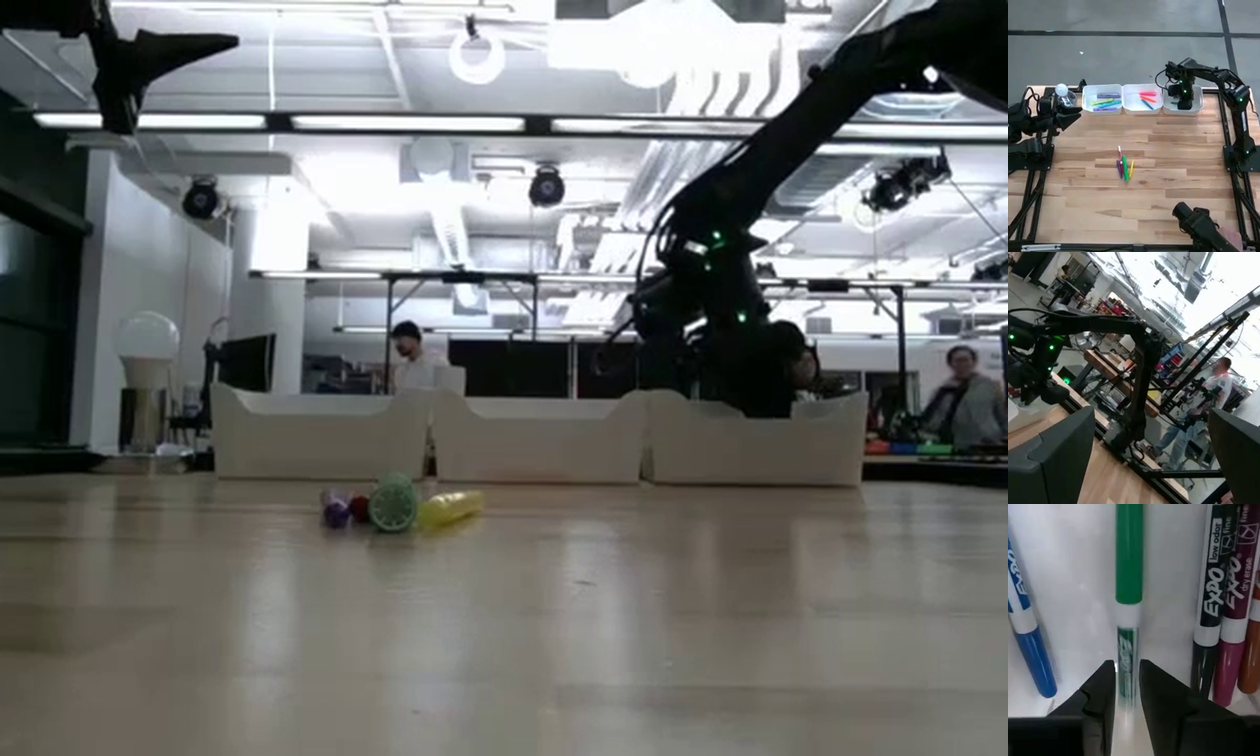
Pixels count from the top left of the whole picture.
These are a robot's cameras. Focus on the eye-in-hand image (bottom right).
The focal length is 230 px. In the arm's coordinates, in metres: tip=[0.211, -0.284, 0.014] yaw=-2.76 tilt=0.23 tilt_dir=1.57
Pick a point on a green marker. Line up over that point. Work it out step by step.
Green marker: pixel (1129, 567)
Going straight down, the gripper lands at: (1128, 668)
Gap right in the image ~ -0.002 m
Gap up in the image ~ 0.048 m
Image right, in the arm's axes = (cos(yaw), sin(yaw)) = (cos(-2.76), sin(-2.76)) = (-0.928, -0.372)
Image up, in the arm's axes = (-sin(yaw), cos(yaw)) = (0.372, -0.928)
Move = gap right * image right + gap up * image up = -0.002 * (-0.928, -0.372) + 0.048 * (0.372, -0.928) = (0.020, -0.044) m
New position = tip + move = (0.211, -0.284) + (0.020, -0.044) = (0.231, -0.328) m
Distance to move = sqrt(0.020**2 + (-0.044)**2) = 0.048 m
Already lined up (within 0.02 m)? 0.048 >= 0.02, so no
